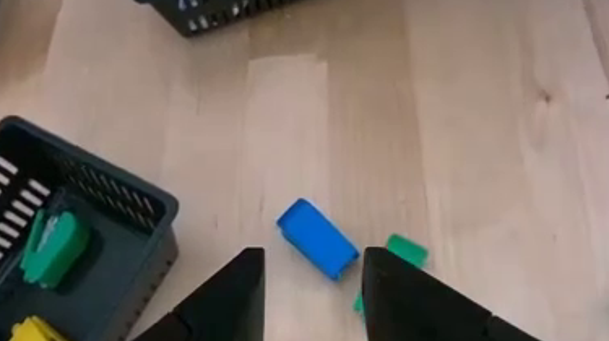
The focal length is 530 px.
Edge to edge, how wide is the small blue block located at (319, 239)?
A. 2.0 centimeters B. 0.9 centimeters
A
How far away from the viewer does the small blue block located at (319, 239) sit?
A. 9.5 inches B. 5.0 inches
A
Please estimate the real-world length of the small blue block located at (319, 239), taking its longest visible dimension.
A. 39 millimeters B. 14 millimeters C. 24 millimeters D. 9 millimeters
A
